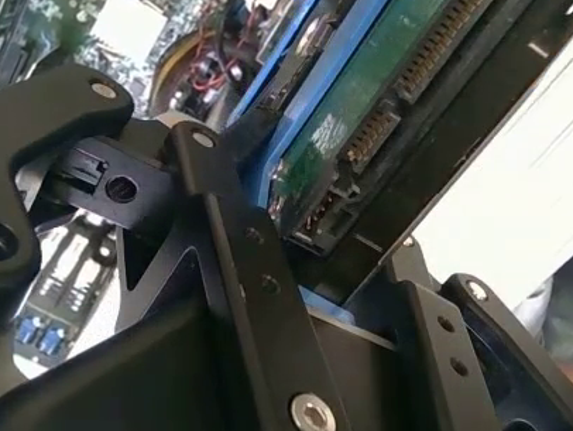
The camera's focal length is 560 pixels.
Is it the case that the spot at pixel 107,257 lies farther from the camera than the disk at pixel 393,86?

yep

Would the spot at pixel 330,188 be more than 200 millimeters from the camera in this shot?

nope

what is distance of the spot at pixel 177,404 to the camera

Approximately 6.9 centimeters.

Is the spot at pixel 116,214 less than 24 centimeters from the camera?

yep

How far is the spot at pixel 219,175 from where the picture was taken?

Estimated at 10.5 centimeters.

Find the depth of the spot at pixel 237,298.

Looks like 7.8 centimeters.

